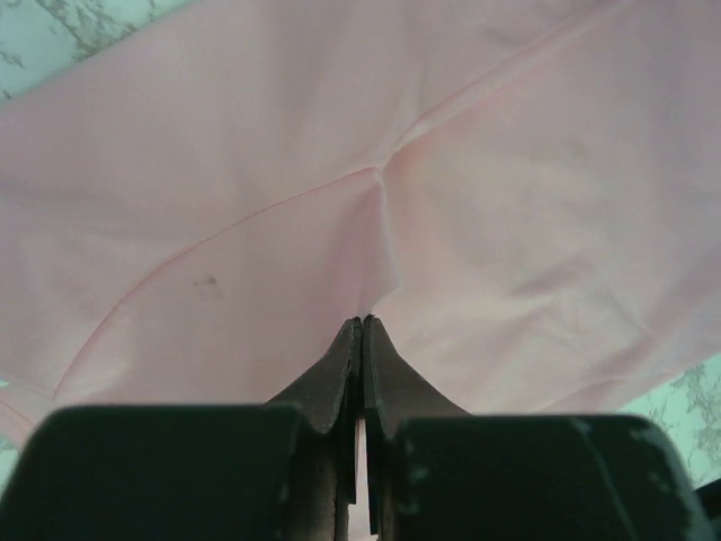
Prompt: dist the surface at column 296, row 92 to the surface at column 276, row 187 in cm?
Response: roughly 4.7 centimetres

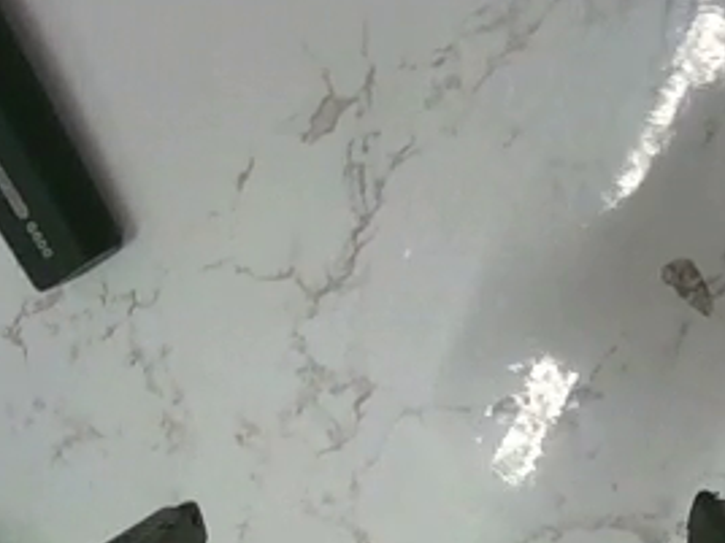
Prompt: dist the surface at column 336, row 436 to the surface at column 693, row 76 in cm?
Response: roughly 9.8 centimetres

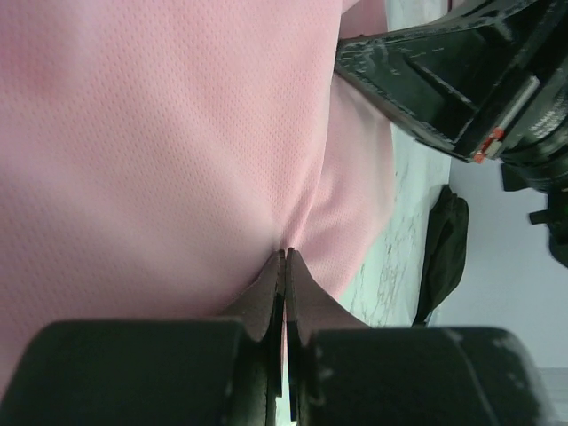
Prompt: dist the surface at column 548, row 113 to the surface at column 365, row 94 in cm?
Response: roughly 10.4 centimetres

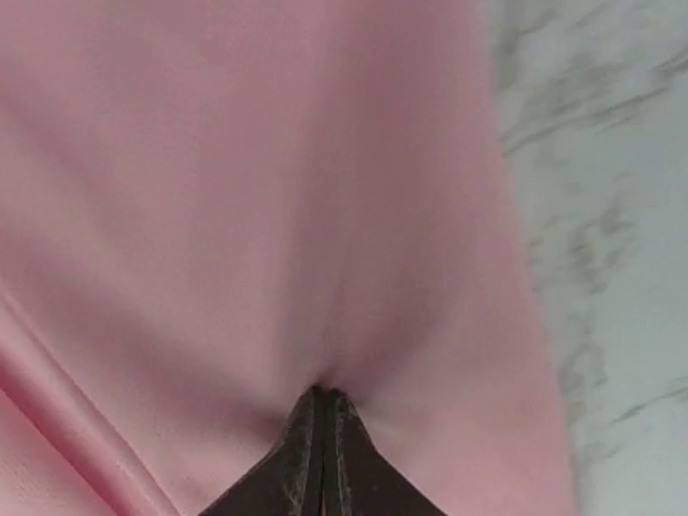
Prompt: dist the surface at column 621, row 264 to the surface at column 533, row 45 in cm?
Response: roughly 5.1 centimetres

